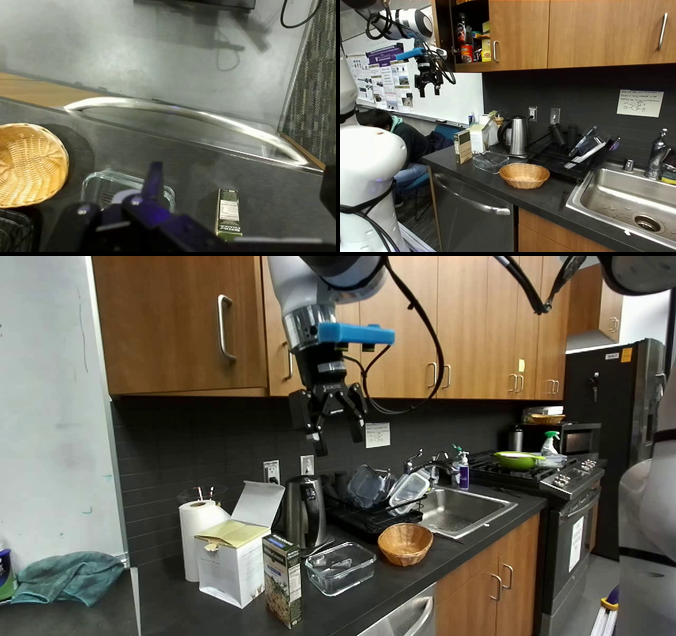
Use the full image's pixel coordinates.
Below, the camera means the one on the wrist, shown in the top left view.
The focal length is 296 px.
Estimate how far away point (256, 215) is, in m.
0.580
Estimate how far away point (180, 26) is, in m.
1.399
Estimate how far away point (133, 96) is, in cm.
148.9
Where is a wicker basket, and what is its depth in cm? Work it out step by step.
Position in the image: (15, 165)
Edge pixels: (8, 124), (20, 207)
Size in pixels = √((20 - 8)² + (207 - 124)²) = 84 px
Physical size ≈ 16.3 cm
Distance from the camera = focal length × physical size / size in pixels = 296 × 16.3 / 84 = 57.4 cm
